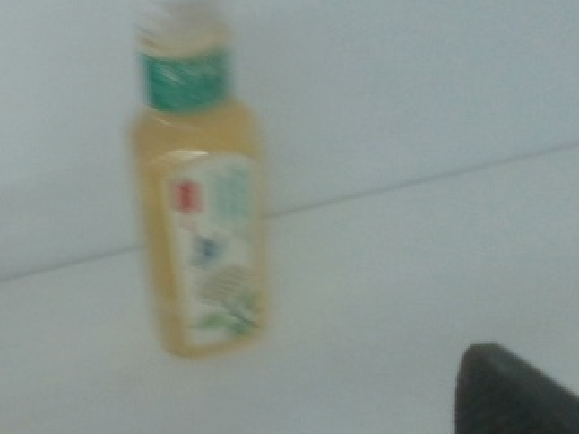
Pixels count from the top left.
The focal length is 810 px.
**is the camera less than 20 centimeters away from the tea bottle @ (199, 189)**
no

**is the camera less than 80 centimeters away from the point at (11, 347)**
yes

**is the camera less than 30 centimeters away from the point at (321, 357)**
no

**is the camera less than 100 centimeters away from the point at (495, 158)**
yes

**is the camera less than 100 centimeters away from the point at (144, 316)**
yes

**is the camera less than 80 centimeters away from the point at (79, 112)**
yes

